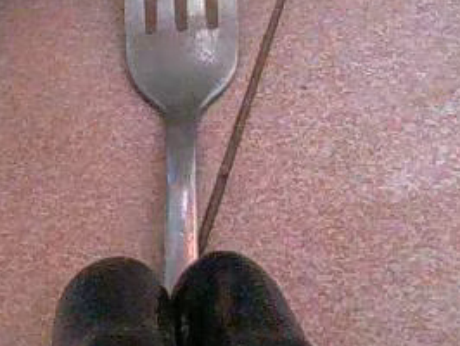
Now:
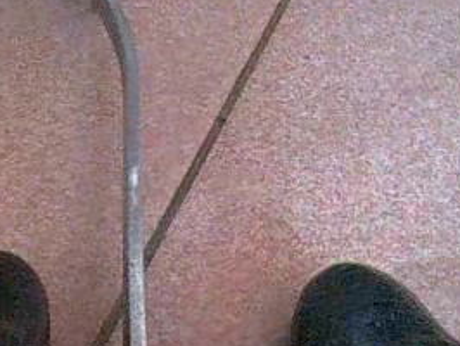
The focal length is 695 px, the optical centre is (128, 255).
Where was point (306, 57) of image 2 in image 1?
[303, 87]
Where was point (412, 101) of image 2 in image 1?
[427, 111]
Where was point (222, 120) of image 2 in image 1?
[224, 176]
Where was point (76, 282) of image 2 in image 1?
moved
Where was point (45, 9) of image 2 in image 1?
[25, 96]
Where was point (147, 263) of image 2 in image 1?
moved
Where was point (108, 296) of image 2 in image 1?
out of view
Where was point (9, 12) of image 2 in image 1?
out of view
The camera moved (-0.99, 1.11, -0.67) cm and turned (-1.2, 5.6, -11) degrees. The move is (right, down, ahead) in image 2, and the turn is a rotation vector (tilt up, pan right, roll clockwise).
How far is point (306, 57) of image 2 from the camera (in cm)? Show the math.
In image 1: (303, 87)
Lens distortion: small
Corrected for the turn = (303, 87) rotated by (1.2, -5.6, 11) degrees = (263, 105)
Parallax in y = 105 - 57 = 48 px
Pixels from centre = 105 - 255 = -150 px
Depth = (focal length * move down - pixels from centre * move ahead) / parallax = (695 * 1.11 - (-150) * (-0.67)) / 48 = (771.45 - 100.5) / 48 = 670.95 / 48 = 14.0 cm
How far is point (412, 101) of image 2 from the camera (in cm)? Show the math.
In image 1: (427, 111)
Lens distortion: small
Corrected for the turn = (427, 111) rotated by (1.2, -5.6, 11) degrees = (373, 153)
Parallax in y = 153 - 101 = 52 px
Pixels from centre = 153 - 255 = -102 px
Depth = (focal length * move down - pixels from centre * move ahead) / parallax = (695 * 1.11 - (-102) * (-0.67)) / 52 = (771.45 - 68.34) / 52 = 703.11 / 52 = 13.5 cm
